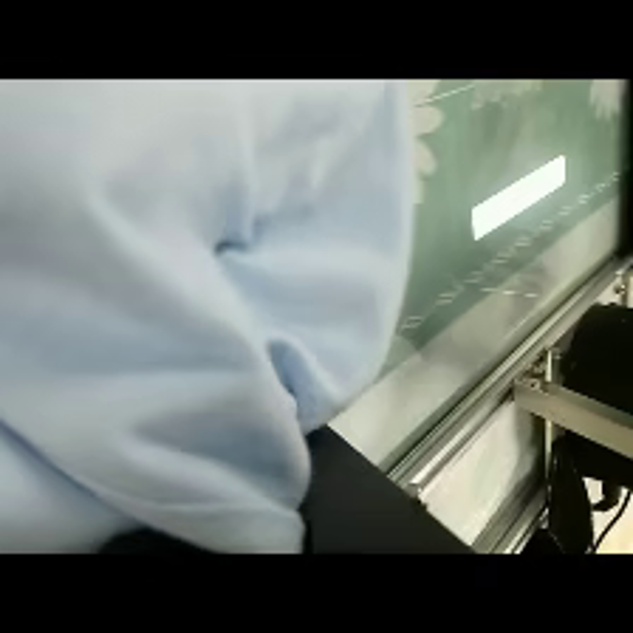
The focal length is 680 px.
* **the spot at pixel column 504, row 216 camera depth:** 43.3 centimeters.
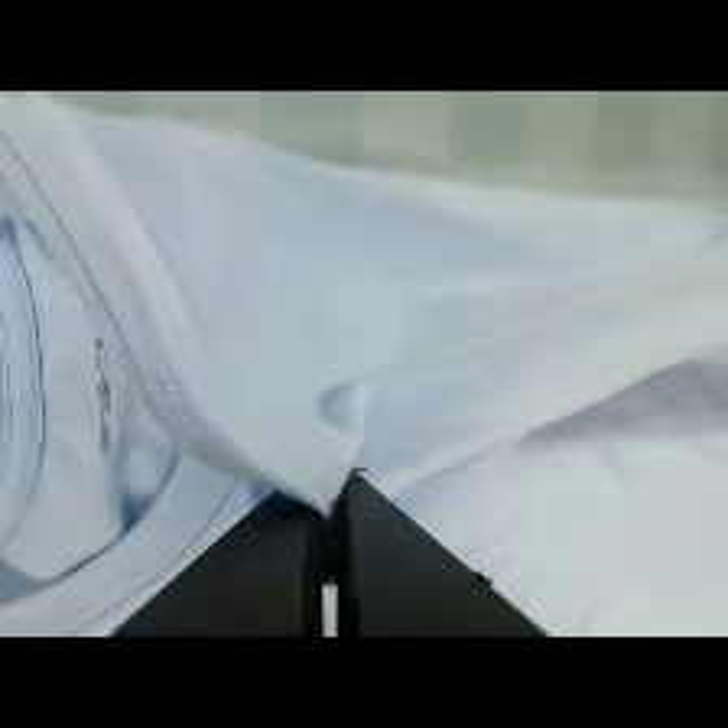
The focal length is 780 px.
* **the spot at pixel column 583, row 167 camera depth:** 32.6 centimeters.
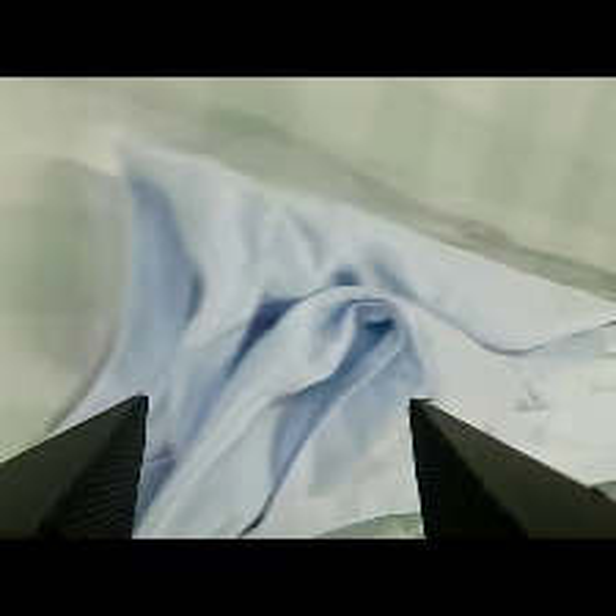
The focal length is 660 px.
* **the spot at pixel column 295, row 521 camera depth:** 35.9 centimeters.
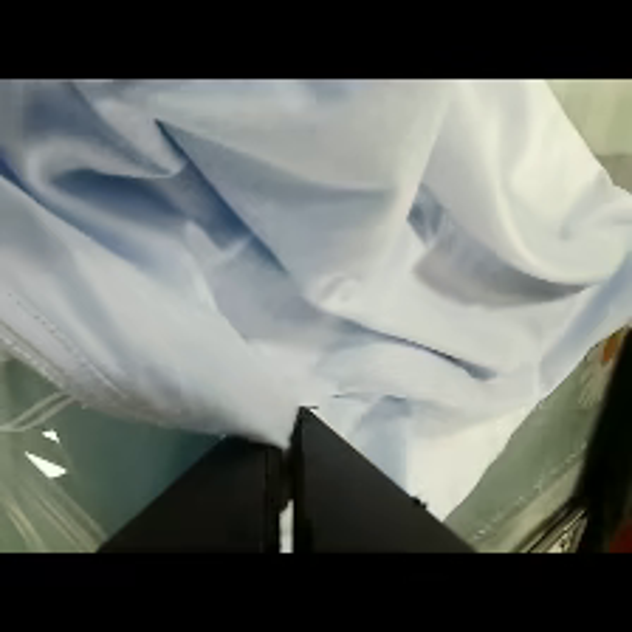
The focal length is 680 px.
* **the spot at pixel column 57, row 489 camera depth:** 21.1 centimeters.
